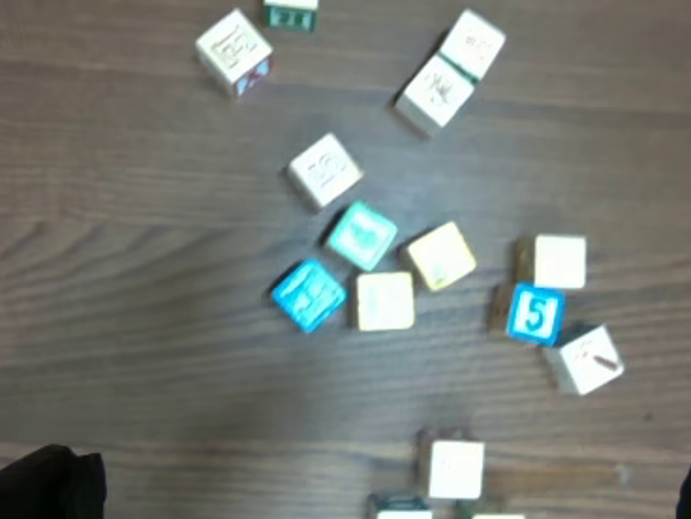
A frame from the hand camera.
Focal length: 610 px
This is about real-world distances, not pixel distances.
The estimated distance from the point at [665, 392] to the point at [117, 416] is 33.5 centimeters.
Measured from the camera, the point at [117, 416] is 34.4 centimeters away.
From the viewpoint of this photo, the point at [36, 437] is 33.8 centimeters away.
The depth at the point at [308, 493] is 35.3 centimeters.
The distance between the camera and the point at [429, 141] comes out to 37.4 centimeters.
Looking through the camera, the point at [299, 388] is about 35.6 centimeters away.
